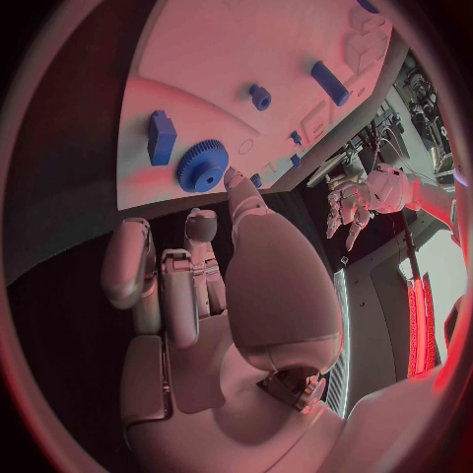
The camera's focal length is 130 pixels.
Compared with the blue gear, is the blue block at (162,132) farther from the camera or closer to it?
closer

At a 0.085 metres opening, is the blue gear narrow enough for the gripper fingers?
yes

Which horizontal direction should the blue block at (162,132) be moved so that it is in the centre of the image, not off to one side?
right

